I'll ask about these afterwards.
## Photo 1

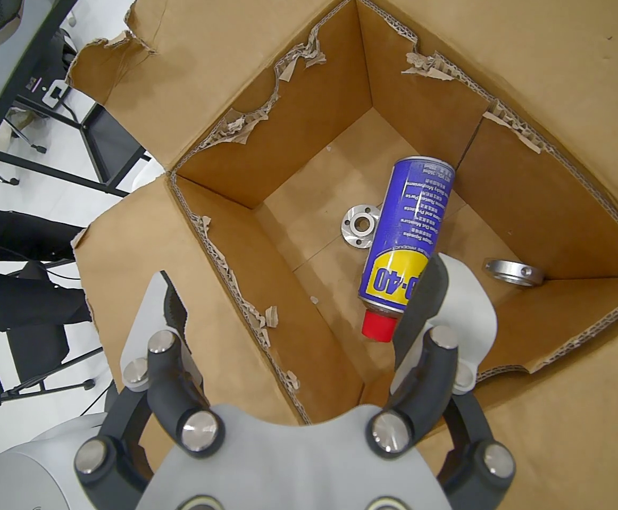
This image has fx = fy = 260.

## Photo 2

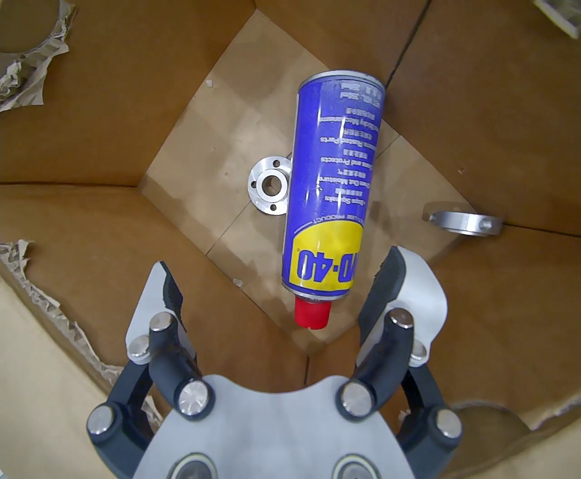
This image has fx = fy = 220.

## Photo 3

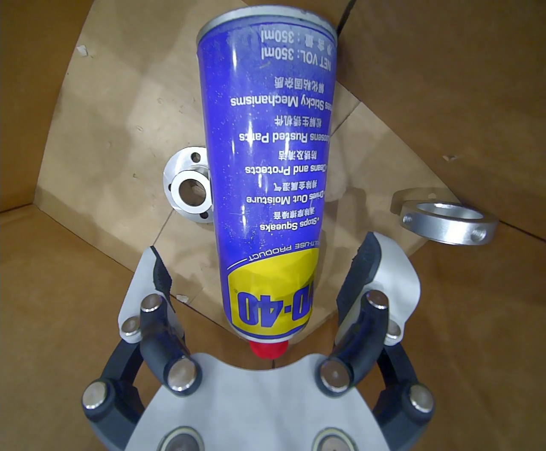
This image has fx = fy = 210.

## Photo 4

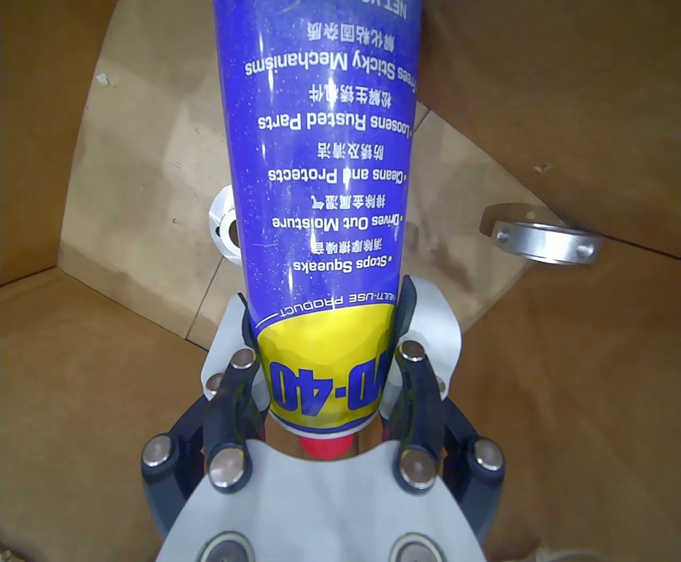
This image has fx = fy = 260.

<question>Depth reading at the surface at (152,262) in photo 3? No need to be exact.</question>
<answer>Approximately 99 millimetres</answer>
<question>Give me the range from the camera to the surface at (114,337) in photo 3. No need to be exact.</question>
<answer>Approximately 145 millimetres</answer>
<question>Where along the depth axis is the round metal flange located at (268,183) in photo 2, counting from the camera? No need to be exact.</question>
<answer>Approximately 222 millimetres</answer>
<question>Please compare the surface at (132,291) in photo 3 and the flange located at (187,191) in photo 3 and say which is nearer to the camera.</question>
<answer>The surface at (132,291) in photo 3</answer>
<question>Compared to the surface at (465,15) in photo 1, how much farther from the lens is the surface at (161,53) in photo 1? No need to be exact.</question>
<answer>Approximately 54 millimetres</answer>
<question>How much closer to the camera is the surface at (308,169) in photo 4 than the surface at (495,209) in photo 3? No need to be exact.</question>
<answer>53 millimetres</answer>
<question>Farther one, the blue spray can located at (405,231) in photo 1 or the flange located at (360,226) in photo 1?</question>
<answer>The flange</answer>
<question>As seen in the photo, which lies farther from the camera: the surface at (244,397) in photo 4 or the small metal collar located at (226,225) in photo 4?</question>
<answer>The small metal collar located at (226,225) in photo 4</answer>
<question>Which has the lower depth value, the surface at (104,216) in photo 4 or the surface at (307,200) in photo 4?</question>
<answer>The surface at (307,200) in photo 4</answer>
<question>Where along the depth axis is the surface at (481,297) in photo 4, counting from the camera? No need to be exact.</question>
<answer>Approximately 179 millimetres</answer>
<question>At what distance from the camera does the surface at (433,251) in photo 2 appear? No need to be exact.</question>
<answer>Approximately 209 millimetres</answer>
